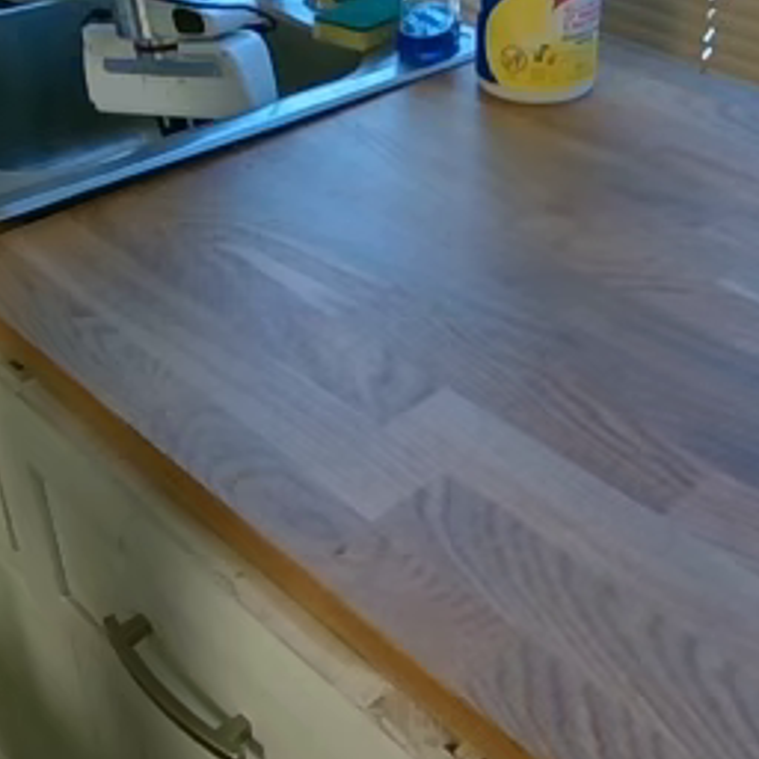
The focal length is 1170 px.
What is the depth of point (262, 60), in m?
1.011
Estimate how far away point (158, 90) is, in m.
1.058
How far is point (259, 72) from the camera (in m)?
1.008
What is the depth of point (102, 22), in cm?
108.1
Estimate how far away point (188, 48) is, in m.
1.004
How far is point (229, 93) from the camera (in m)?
1.016
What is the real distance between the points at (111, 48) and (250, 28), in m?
0.142
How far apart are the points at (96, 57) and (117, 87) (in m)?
0.033
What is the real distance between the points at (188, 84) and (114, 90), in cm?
9.5
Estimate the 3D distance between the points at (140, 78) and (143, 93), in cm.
1.4
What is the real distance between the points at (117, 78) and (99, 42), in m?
0.035
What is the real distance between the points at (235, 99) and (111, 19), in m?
0.157
